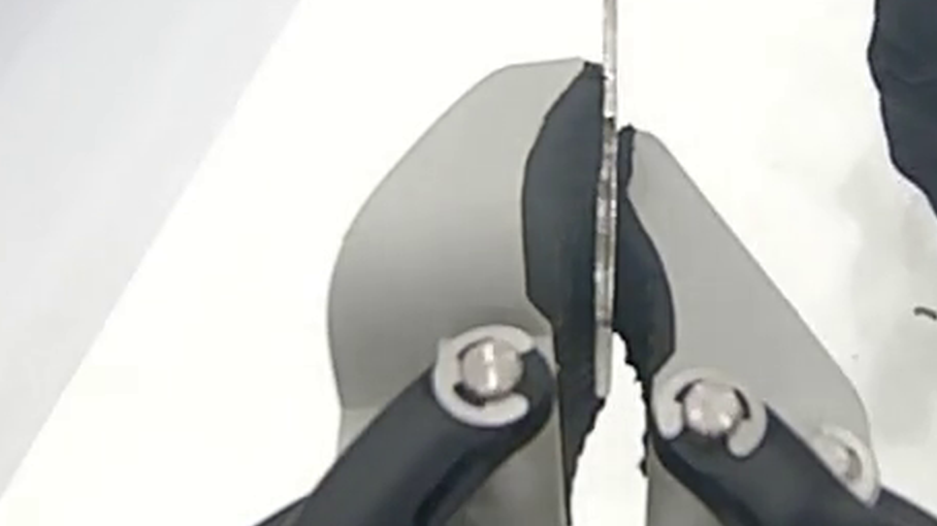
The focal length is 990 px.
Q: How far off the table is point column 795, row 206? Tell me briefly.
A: Its height is 0 inches.
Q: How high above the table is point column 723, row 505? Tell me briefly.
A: Its height is 9 inches.
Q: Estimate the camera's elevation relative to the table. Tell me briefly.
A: The camera is at 12 inches.
